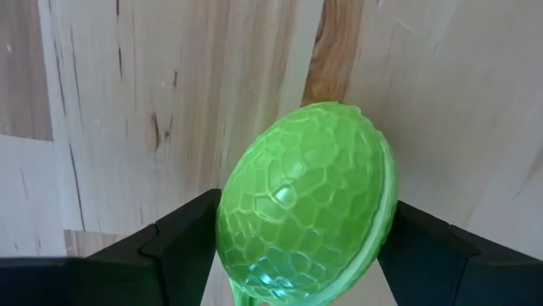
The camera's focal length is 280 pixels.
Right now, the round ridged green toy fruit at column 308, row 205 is 4.0 cm from the gripper tips.
